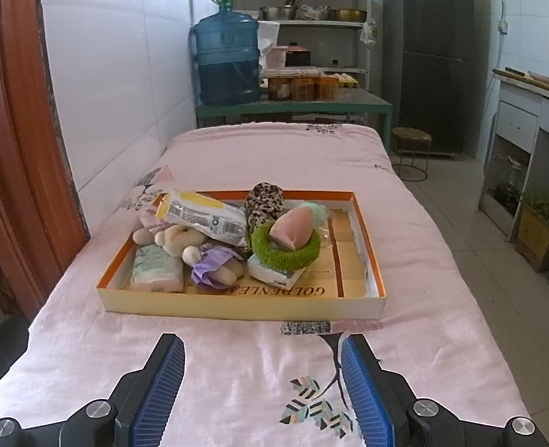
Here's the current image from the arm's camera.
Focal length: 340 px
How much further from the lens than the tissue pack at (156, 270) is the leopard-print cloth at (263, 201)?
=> Around 7.0 cm.
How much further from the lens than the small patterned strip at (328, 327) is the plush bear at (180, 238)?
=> Around 5.3 cm.
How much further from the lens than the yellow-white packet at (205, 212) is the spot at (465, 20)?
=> Around 143.7 cm.
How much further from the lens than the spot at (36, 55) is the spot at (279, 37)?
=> Around 196.3 cm.
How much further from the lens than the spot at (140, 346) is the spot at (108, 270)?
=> Around 5.6 cm.
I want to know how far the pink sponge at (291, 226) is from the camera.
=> Around 35.7 cm.
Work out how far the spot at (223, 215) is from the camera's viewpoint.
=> Around 40.8 cm.
